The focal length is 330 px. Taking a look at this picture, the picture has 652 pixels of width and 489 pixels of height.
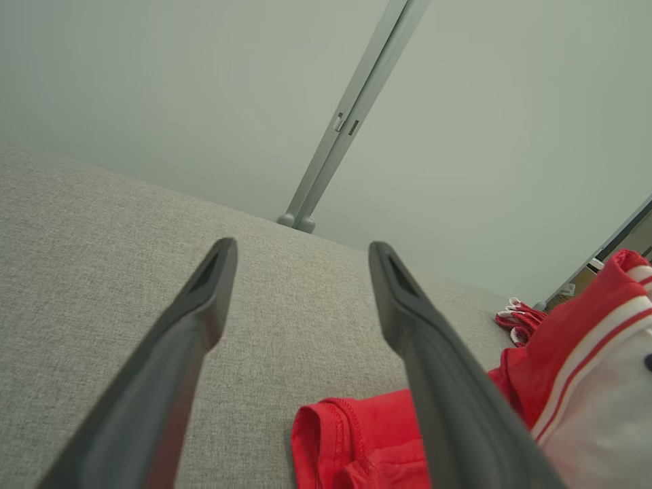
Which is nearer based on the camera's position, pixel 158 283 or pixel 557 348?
pixel 557 348

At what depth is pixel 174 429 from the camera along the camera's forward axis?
0.061 meters

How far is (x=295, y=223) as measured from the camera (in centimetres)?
81.0

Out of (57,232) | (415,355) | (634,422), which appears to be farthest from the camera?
(57,232)

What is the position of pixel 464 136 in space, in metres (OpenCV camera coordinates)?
(0.321, -0.254, 0.792)

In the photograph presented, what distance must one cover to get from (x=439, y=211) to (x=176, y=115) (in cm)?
66.8

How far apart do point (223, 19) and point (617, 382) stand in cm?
66.6

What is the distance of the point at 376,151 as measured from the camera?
2.485 ft

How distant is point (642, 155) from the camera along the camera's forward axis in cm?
93.5

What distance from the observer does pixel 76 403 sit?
0.159m

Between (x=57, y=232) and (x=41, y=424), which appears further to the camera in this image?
(x=57, y=232)

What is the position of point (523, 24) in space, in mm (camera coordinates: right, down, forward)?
(407, -454, 687)

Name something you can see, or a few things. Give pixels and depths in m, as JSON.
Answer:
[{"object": "garment", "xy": [543, 353], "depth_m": 0.232}]

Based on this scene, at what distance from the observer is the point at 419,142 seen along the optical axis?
0.772 m

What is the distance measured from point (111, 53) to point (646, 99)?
3.971 ft

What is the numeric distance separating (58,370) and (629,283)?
0.328m

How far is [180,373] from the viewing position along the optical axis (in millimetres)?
63

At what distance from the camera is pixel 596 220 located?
1.034 metres
